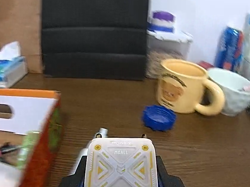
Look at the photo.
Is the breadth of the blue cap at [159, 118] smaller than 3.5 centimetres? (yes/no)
No
